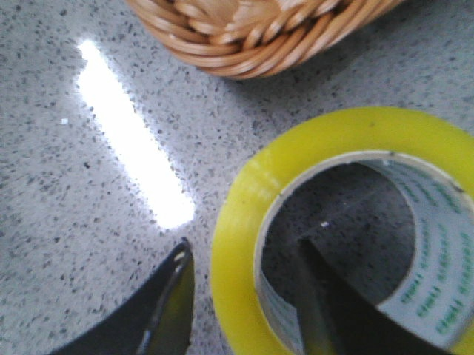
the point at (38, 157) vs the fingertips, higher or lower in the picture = higher
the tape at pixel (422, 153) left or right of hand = right
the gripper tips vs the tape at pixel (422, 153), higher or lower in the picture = lower
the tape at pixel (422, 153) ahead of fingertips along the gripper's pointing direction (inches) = 0.7
